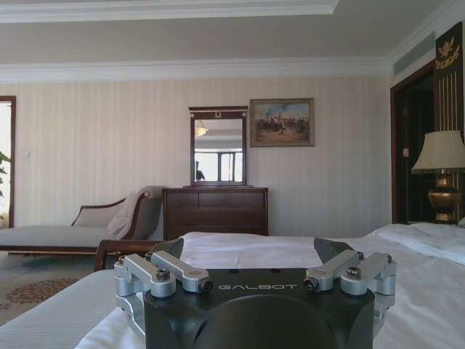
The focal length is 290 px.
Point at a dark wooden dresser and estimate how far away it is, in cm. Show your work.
Position in the image: (192, 209)
Endpoints: (163, 213), (267, 213)
Size in the image = 267 - 163 = 104 px
Real size ~ 111.8 cm
Distance from the camera = focal length * real size / size in the image = 290 * 111.8 / 104 = 311.8 cm
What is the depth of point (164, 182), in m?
3.59
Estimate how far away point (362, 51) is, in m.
3.35
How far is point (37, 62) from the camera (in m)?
3.57
